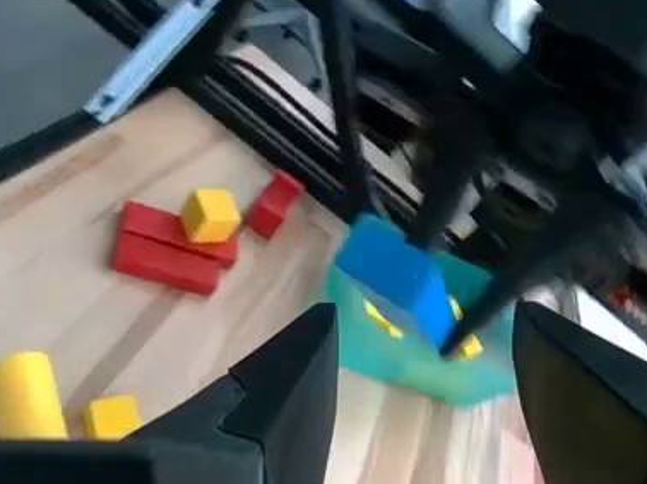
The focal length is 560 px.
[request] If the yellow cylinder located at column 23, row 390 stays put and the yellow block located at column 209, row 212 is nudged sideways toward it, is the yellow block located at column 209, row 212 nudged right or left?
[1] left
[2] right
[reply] 1
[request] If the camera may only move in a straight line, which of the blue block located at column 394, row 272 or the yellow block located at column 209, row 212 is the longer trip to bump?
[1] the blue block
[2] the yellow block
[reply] 2
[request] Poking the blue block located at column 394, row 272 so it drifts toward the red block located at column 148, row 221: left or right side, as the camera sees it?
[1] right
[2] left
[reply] 1
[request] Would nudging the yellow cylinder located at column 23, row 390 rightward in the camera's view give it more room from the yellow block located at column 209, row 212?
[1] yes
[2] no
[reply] 2
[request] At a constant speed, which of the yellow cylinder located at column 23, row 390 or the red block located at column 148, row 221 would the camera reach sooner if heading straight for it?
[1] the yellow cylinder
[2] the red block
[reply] 1
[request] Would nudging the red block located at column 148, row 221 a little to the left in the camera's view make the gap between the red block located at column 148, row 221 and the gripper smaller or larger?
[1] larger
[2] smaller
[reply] 1
